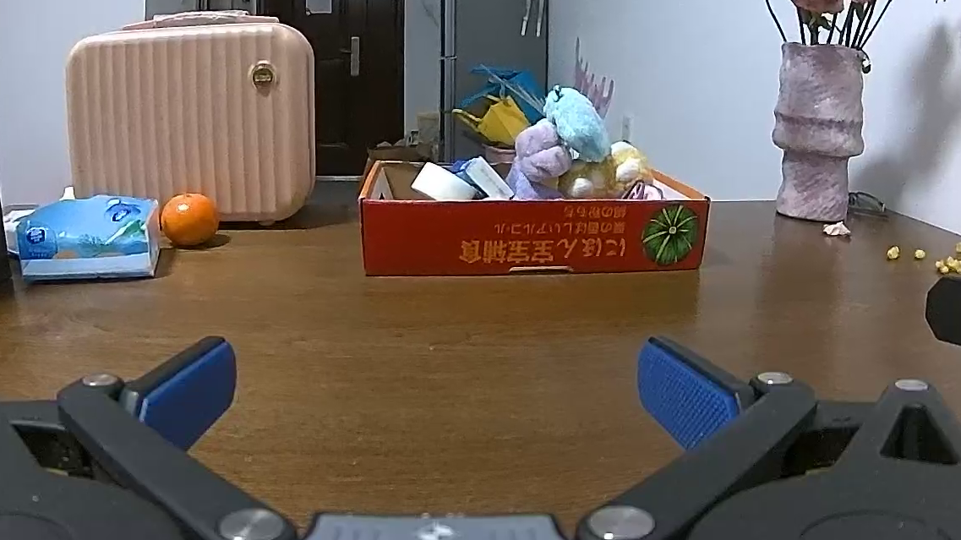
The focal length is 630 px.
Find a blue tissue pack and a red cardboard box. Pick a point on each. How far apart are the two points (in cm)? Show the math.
Blue tissue pack: pixel (73, 237), depth ≈ 50.4 cm
Red cardboard box: pixel (411, 233), depth ≈ 55.7 cm
Offset across the image ≈ 30.7 cm
Depth offset = 55.7 − 50.4 = 5.3 cm
Total distance = √(offset across the image² + depth offset²) = √(30.7² + 5.3²) = 31.2 cm
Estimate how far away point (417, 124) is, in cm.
504.9
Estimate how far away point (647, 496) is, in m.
0.06
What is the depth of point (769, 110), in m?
1.22
